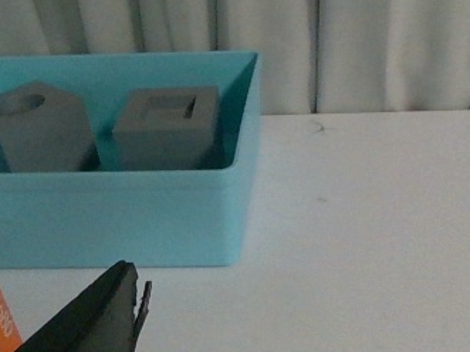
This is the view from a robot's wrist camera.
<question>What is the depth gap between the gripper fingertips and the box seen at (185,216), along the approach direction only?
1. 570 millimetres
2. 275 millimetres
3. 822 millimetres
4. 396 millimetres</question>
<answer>2. 275 millimetres</answer>
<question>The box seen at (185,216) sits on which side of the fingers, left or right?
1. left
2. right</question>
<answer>1. left</answer>
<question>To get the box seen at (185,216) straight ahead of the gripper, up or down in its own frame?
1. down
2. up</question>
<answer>1. down</answer>
